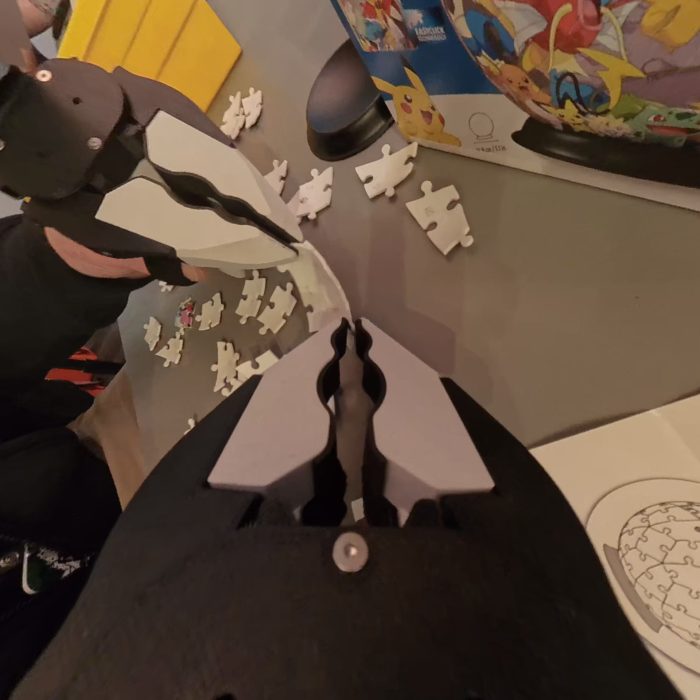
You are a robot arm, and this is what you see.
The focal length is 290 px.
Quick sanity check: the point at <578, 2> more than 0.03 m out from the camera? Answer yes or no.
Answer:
yes
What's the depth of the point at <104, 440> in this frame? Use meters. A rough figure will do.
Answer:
~0.35 m
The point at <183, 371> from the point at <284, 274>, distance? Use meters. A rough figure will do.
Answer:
~0.14 m
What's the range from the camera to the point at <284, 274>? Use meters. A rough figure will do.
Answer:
~0.21 m
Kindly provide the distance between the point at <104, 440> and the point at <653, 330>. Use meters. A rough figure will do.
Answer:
~0.48 m
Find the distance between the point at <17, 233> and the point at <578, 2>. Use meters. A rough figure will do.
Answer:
~0.35 m
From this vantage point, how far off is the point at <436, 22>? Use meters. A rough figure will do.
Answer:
~0.10 m
